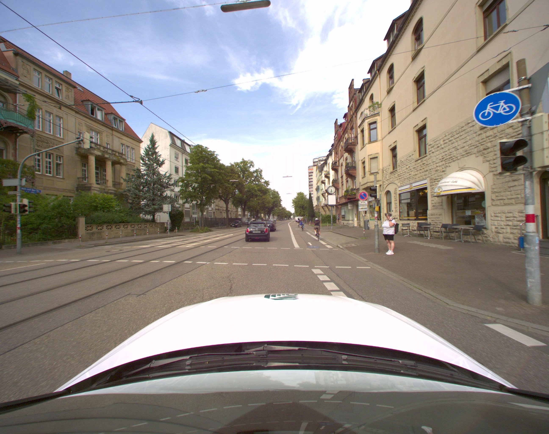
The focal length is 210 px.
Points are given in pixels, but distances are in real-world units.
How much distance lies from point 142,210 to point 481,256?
95.5 ft

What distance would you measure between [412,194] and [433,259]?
42.0 feet

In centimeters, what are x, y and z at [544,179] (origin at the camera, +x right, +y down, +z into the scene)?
(933, -125, 720)

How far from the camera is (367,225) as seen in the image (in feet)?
79.4

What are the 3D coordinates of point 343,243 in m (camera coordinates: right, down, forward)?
(3.79, 1.60, 12.04)

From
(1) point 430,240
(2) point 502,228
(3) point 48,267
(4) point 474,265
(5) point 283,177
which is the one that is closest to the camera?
(4) point 474,265

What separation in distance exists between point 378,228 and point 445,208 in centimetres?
574

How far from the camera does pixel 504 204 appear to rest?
8181 millimetres

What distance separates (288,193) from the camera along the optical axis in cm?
6444

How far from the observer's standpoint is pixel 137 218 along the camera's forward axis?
2328 centimetres

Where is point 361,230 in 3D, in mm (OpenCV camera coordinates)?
(7892, 1412, 19509)

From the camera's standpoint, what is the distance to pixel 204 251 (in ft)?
32.6

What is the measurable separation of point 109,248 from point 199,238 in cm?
604

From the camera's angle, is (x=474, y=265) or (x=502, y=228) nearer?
(x=474, y=265)

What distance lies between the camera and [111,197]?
21144 mm

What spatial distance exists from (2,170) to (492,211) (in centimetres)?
3033

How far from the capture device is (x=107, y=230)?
19289mm

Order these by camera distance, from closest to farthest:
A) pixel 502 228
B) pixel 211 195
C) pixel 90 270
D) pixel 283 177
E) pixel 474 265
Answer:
pixel 474 265 → pixel 90 270 → pixel 502 228 → pixel 211 195 → pixel 283 177

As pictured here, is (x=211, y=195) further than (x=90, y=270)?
Yes

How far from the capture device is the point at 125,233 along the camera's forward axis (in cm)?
2122

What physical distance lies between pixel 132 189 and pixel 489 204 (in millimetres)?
30928

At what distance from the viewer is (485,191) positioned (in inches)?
354

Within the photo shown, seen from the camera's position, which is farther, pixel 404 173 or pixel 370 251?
pixel 404 173
